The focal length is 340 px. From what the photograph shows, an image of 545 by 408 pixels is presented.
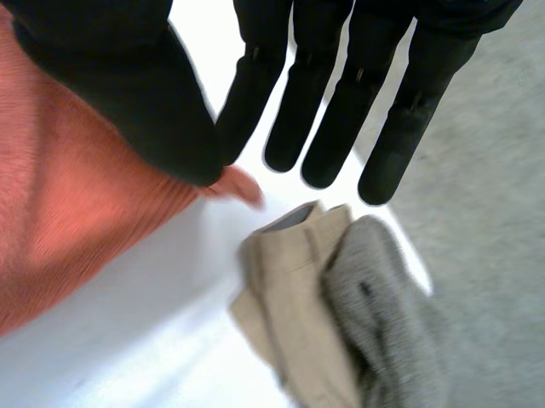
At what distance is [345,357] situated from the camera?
29.3cm

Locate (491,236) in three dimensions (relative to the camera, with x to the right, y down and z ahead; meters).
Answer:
(0.399, 0.064, 0.597)

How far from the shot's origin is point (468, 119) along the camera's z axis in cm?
56.2

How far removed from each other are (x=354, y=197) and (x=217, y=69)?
1.021 ft

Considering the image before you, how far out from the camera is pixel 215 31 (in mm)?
506

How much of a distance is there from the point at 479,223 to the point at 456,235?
0.149 ft

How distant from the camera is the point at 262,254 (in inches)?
11.98

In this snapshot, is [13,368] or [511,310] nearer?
[13,368]

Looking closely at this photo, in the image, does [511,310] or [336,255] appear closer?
[336,255]

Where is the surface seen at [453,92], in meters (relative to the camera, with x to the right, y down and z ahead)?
(0.311, -0.185, 0.562)

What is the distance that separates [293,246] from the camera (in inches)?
11.98

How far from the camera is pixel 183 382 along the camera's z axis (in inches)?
10.20

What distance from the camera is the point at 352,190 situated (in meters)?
0.599

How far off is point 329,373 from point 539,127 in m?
0.504

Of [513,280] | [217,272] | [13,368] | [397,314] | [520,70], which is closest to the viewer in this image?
[13,368]

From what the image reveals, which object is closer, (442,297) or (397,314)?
(397,314)

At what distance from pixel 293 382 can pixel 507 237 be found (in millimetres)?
501

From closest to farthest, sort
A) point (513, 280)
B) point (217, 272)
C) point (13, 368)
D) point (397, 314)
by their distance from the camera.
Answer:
point (13, 368)
point (397, 314)
point (217, 272)
point (513, 280)

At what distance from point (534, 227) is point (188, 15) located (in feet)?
2.112

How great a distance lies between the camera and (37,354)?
0.208m

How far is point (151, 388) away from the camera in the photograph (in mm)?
242

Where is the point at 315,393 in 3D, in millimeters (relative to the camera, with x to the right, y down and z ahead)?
(40, 169, 292)

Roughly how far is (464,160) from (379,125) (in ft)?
0.533
